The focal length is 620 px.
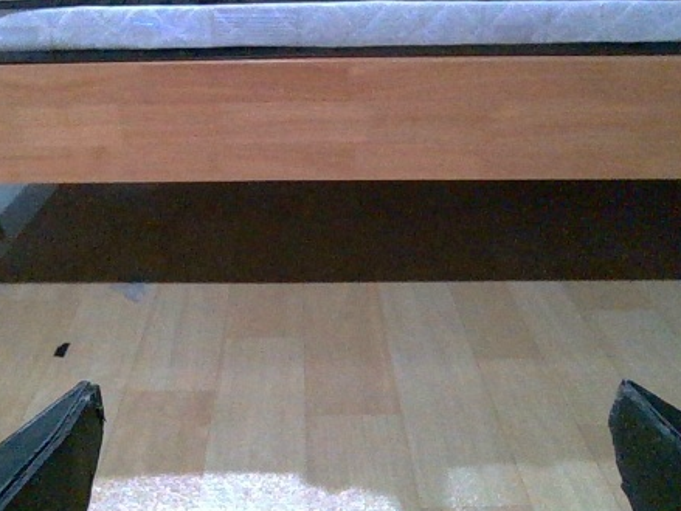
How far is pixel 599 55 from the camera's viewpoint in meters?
0.832

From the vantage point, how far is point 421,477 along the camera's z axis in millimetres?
774

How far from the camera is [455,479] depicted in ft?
2.535

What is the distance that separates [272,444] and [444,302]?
1.425ft

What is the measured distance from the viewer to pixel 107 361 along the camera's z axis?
0.941 metres

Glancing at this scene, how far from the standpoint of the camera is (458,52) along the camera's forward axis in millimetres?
836

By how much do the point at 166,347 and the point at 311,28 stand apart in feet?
1.746

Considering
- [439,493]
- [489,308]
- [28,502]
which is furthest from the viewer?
[489,308]

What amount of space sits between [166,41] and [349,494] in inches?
24.57

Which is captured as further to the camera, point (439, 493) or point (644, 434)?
point (439, 493)

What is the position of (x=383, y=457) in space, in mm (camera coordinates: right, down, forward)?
(55, 261, 800)

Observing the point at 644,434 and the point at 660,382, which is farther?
the point at 660,382

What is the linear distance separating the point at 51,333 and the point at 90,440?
101.3 cm

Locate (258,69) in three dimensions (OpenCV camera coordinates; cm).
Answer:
(-10.8, -24.4, 80.4)

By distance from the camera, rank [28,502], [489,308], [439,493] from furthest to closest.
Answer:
[489,308] > [439,493] > [28,502]

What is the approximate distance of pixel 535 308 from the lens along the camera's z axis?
1099 millimetres

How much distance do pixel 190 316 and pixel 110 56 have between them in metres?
0.444

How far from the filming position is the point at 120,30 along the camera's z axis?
0.790m

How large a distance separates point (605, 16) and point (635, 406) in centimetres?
85.4

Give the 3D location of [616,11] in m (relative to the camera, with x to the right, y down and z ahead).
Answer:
(0.355, -0.315, 0.825)

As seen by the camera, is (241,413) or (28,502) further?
(241,413)

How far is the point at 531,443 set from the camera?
830 mm

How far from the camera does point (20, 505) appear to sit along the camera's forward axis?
74mm
